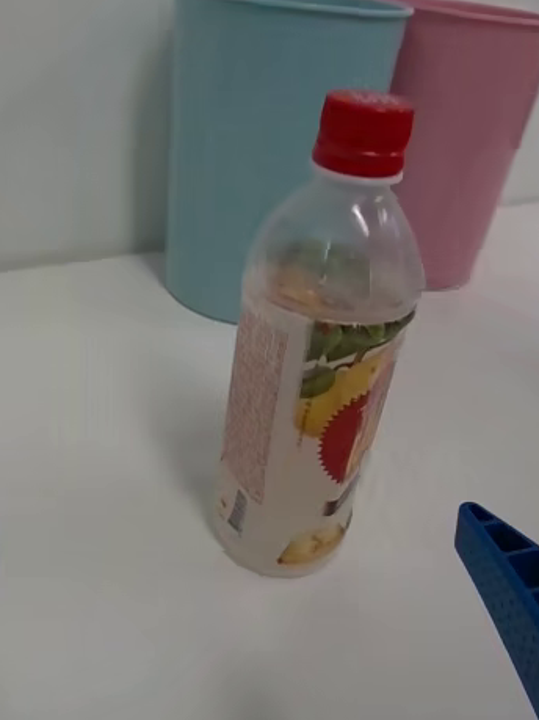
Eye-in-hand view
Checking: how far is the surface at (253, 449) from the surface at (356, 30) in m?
~0.261 m
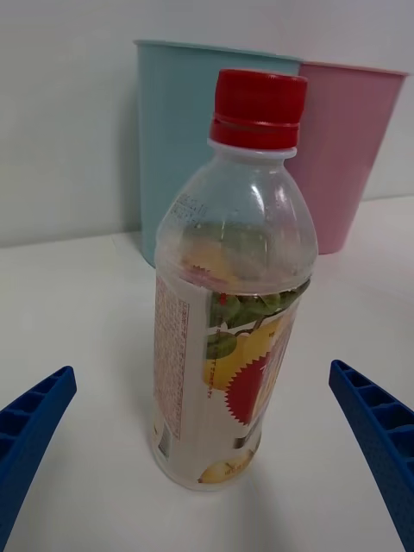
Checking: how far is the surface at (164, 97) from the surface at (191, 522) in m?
~0.312 m
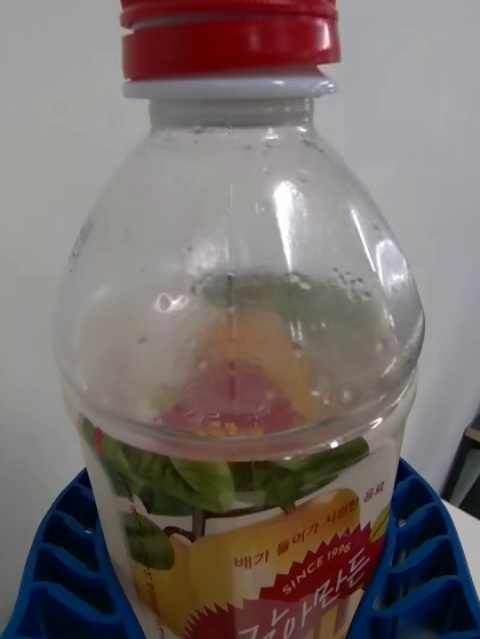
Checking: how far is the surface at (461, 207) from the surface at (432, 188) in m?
~0.097 m
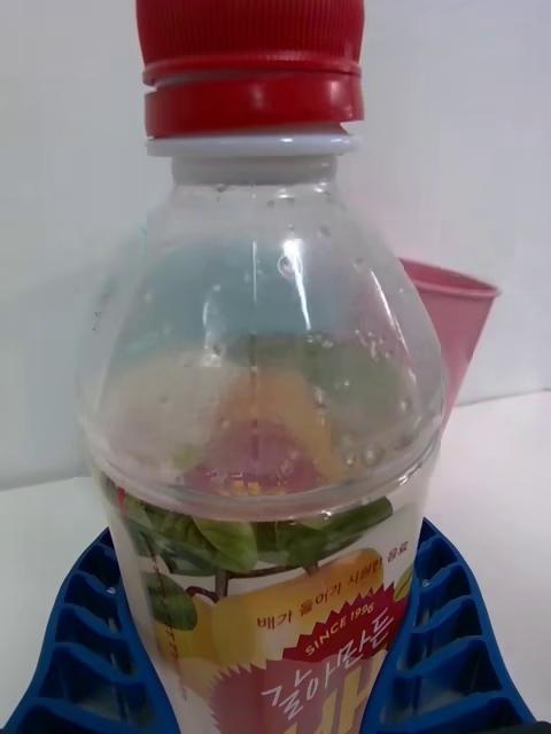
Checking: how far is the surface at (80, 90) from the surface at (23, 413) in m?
~0.244 m
